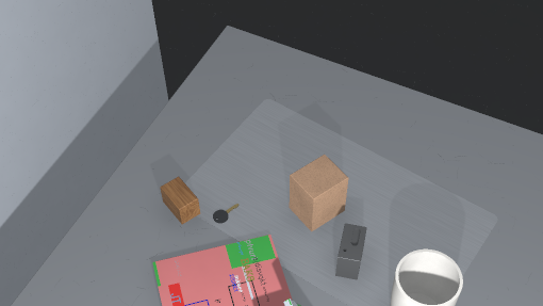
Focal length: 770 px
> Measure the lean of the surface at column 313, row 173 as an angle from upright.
90°
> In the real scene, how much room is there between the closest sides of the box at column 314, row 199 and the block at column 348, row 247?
44 millimetres
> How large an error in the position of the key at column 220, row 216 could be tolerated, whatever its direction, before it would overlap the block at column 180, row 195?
20 millimetres
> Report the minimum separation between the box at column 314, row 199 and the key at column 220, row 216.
81 millimetres
